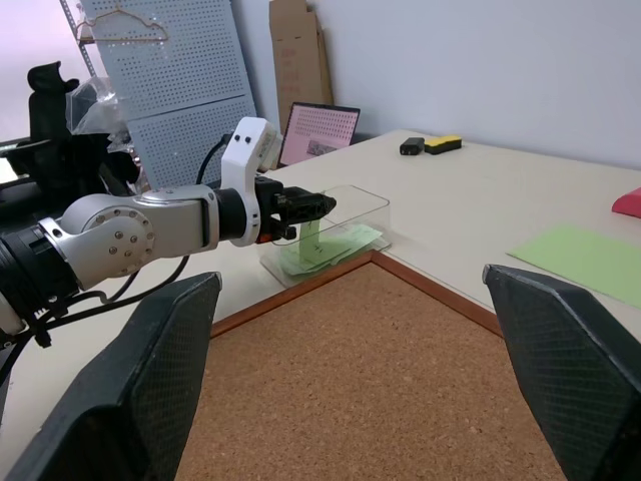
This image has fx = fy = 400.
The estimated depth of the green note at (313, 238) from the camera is 41 centimetres.
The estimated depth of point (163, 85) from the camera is 129 centimetres.
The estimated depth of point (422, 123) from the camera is 86 centimetres.
